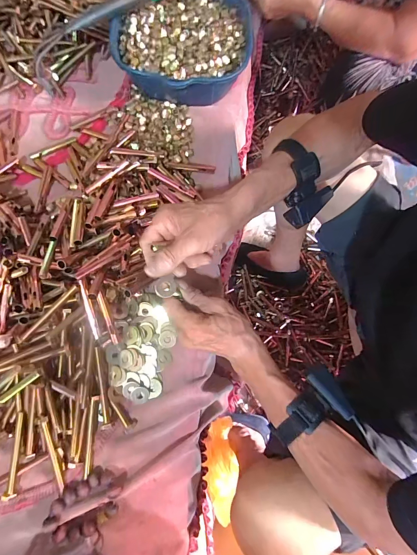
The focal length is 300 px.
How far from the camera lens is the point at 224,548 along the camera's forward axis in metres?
0.613

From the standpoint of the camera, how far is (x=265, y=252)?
0.857 meters

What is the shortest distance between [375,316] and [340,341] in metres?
0.293

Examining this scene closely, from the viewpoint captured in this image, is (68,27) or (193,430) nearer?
(193,430)

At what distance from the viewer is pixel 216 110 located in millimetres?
541

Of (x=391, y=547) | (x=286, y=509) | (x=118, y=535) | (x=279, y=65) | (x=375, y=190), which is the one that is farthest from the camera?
(x=279, y=65)

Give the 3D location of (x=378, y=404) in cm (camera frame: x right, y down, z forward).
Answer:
(25.2, 18.9, 44.6)

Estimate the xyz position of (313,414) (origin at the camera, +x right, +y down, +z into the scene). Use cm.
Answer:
(11.9, 15.5, 34.0)

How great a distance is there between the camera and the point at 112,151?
1.572 feet

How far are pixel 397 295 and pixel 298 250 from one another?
0.291 metres

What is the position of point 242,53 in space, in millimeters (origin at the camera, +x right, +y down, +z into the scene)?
(57, -378, 507)

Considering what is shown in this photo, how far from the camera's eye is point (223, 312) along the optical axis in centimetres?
38.2

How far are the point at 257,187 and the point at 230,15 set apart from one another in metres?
0.391

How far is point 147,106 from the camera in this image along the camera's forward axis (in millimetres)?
524

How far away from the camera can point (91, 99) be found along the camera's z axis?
22.01 inches

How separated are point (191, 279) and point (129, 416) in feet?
0.677

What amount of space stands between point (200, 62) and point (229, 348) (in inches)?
17.74

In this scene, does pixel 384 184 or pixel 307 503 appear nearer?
pixel 307 503

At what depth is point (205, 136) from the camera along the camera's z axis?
1.746ft

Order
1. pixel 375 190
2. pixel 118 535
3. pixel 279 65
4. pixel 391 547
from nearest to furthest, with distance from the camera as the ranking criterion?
1. pixel 391 547
2. pixel 118 535
3. pixel 375 190
4. pixel 279 65

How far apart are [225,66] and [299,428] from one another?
549mm

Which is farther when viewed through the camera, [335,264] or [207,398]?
[335,264]

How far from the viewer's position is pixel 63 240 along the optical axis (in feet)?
1.425
